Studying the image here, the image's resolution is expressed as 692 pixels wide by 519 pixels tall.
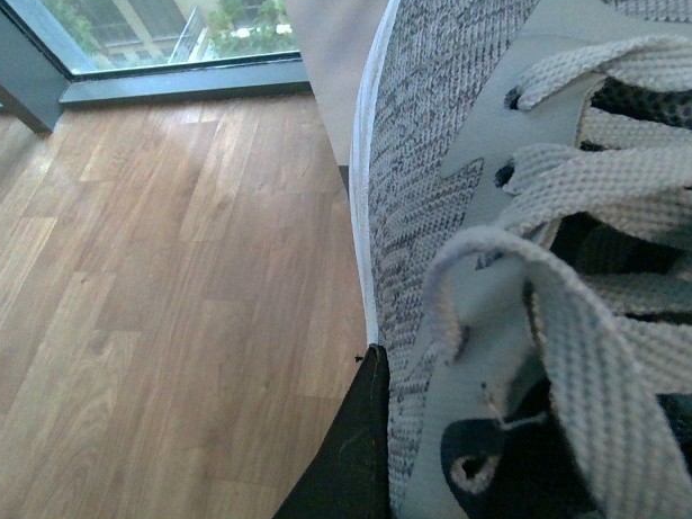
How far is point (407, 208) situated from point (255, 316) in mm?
859

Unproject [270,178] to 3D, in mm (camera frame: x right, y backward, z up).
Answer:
(-183, -1097, 197)

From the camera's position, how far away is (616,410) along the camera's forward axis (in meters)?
0.078

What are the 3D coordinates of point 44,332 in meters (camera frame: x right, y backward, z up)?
(-0.674, -1.000, -0.164)

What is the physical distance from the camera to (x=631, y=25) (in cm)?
7.8

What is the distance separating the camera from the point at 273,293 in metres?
0.935

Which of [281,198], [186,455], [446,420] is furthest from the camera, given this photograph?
[281,198]

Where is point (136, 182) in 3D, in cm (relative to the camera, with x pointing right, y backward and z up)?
(-55.2, -118.6, 20.2)

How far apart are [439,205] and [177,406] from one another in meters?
0.888

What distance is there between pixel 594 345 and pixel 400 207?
44mm

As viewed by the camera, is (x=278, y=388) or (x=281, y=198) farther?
(x=281, y=198)

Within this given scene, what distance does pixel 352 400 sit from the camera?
0.243 ft

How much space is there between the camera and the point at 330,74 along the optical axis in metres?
0.591

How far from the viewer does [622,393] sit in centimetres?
7.8

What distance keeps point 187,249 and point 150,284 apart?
112mm

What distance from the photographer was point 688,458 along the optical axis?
0.093 metres

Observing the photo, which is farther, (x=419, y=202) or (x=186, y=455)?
(x=186, y=455)

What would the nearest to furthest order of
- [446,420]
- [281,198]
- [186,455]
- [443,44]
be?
[446,420] → [443,44] → [186,455] → [281,198]

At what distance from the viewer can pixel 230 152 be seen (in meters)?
1.170

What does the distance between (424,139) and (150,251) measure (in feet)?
3.539

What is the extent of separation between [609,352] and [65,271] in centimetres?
123.7

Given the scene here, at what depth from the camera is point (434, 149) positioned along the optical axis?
0.290ft

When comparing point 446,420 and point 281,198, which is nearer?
point 446,420
